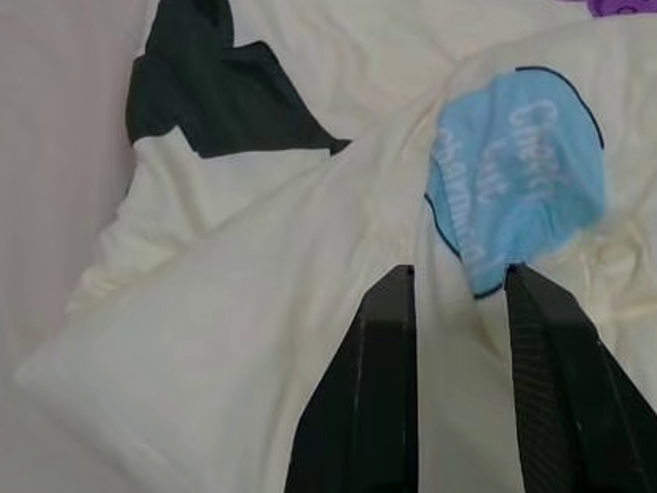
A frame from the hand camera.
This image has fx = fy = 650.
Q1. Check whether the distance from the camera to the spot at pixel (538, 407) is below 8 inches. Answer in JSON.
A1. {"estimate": true}

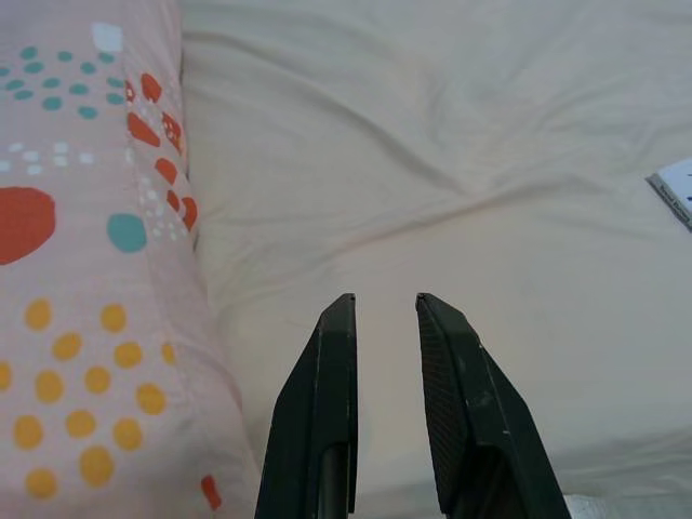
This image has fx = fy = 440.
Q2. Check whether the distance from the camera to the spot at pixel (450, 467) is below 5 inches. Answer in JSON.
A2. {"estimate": true}

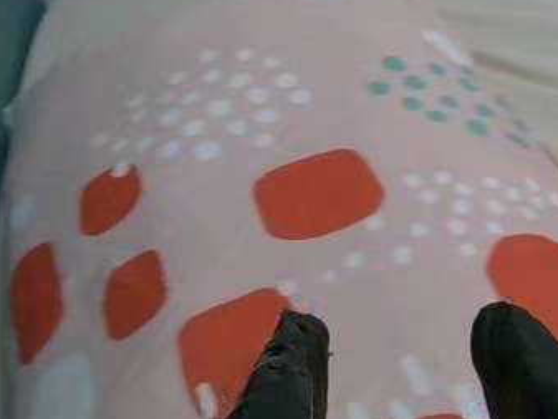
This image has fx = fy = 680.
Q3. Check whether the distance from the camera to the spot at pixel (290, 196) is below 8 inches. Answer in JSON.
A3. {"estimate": false}

